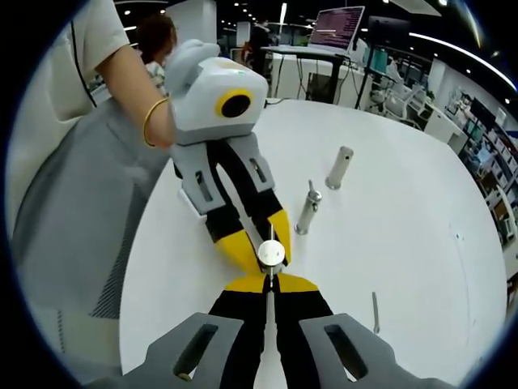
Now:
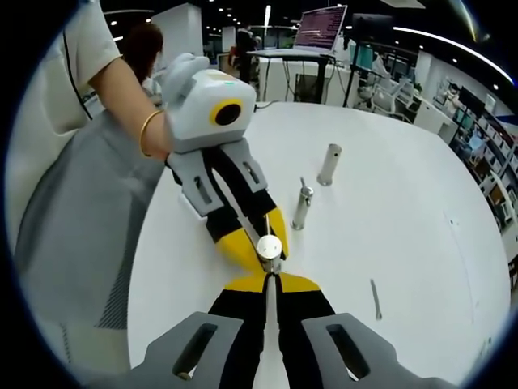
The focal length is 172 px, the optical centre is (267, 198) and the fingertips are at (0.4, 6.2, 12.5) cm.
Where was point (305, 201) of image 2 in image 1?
[312, 206]
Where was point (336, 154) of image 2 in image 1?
[347, 157]
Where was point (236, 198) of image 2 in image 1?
[240, 196]
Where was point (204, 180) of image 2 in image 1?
[206, 175]
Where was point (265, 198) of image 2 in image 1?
[270, 199]
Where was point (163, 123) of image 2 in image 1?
[166, 112]
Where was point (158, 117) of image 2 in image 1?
[162, 106]
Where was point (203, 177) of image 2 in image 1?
[205, 173]
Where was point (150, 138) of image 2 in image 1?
[153, 127]
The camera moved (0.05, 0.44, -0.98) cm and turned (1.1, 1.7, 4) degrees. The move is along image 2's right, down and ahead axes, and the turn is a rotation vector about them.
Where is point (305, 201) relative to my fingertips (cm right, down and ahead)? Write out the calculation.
In image 1: (312, 206)
Lens distortion: small
With the camera's turn undone = (312, 206) rotated by (-1.1, -1.7, -4) degrees = (307, 206)
Disparity in y = 206 − 201 = 5 px, too small to triangulate
Depth ≈ 16.8 cm
Right of the camera = (x − centre x) × depth / focal length = (305 − 267) × 16.8 / 172 = 3.7 cm
Down from the camera = (y − centre y) × depth / focal length = (201 − 198) × 16.8 / 172 = 0.3 cm
From the fingertips = (right, down, depth) − fingertips = (3.7, 0.3, 16.8) − (0.4, 6.2, 12.5) = (3.3, -5.9, 4.3) cm
Between the fingers? no
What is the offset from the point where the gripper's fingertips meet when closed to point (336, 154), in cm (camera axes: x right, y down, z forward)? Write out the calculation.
In image 1: (347, 157)
Lens distortion: small
With the camera's turn undone = (347, 157) rotated by (-1.1, -1.7, -4) degrees = (338, 156)
Disparity in x = 338 − 336 = 2 px, too small to triangulate
Depth ≈ 21.8 cm
Right of the camera ≈ 9.5 cm
Down from the camera ≈ -6.0 cm
From the fingertips = (right, down, depth) − fingertips = (9.5, -6.0, 21.8) − (0.4, 6.2, 12.5) = (9.1, -12.2, 9.3) cm
Between the fingers? no
